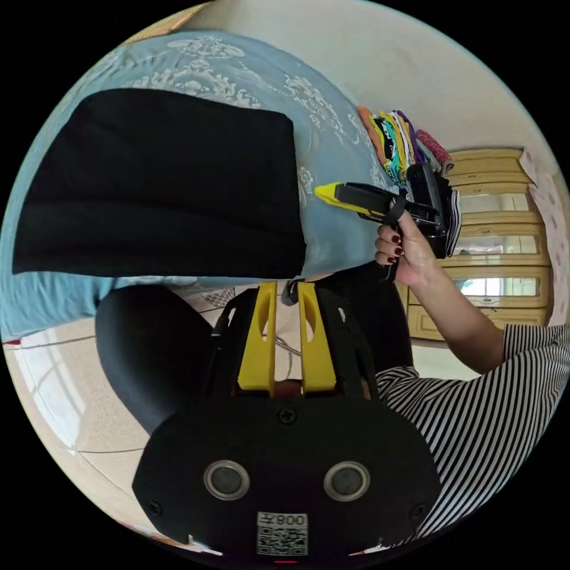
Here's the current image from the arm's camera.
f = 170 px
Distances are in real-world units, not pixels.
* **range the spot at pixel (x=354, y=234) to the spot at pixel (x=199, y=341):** 38cm
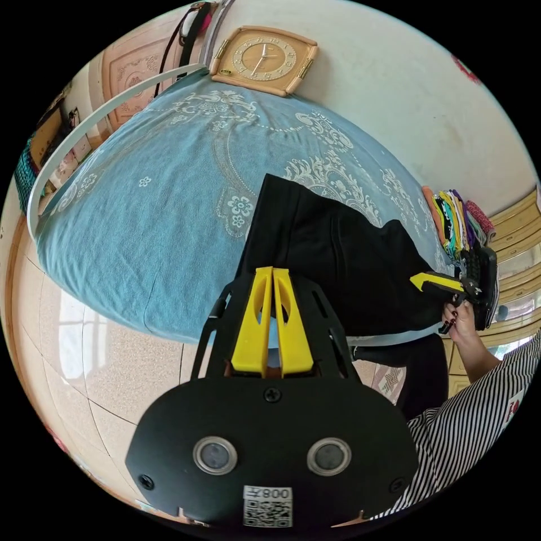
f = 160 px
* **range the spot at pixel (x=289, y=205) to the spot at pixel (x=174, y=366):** 79cm
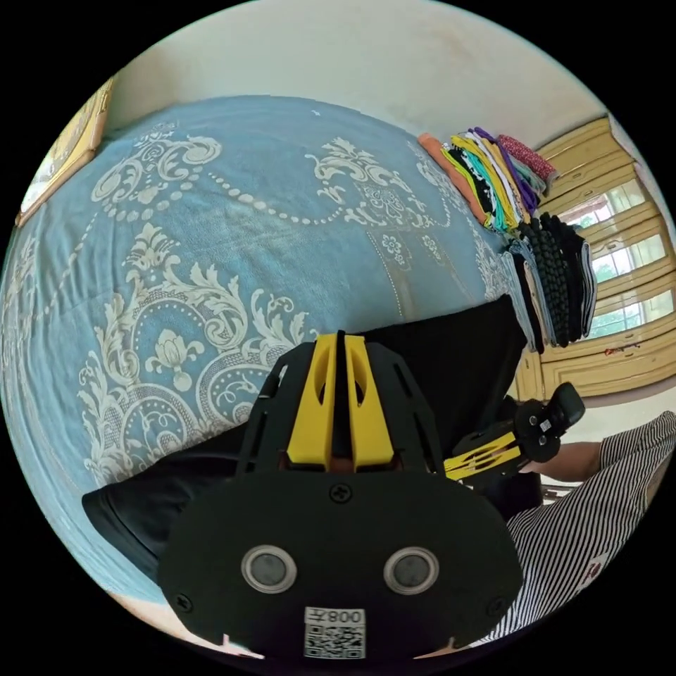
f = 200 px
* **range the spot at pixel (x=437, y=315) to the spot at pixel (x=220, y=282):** 31cm
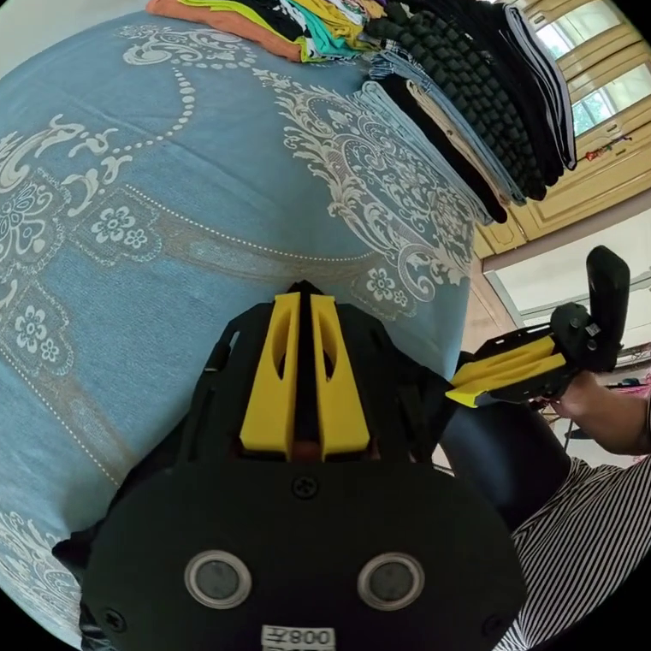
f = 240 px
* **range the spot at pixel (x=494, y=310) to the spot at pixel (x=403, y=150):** 171cm
